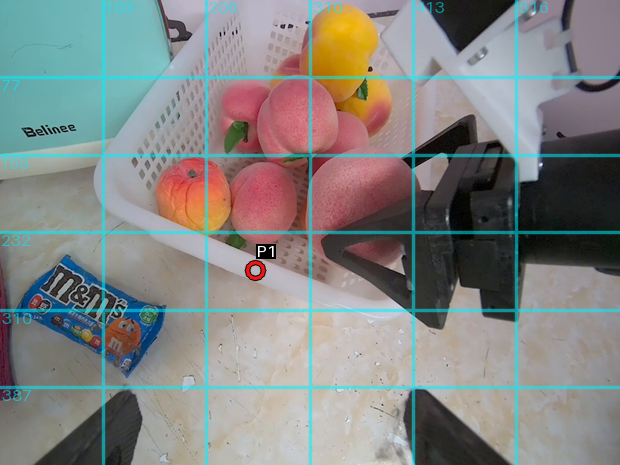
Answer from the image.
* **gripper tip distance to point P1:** 0.11 metres
